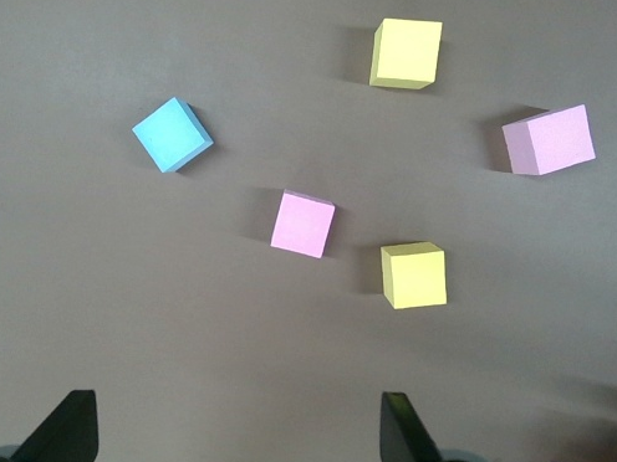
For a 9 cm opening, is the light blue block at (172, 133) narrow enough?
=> Yes.
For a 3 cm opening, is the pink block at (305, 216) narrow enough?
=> No.
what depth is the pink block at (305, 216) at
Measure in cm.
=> I'd estimate 54.3 cm.
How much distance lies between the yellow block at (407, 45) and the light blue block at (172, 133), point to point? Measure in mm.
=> Best guess: 268 mm.
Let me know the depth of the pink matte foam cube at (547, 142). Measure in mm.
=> Its depth is about 511 mm.
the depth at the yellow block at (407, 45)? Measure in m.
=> Roughly 0.503 m from the viewpoint.
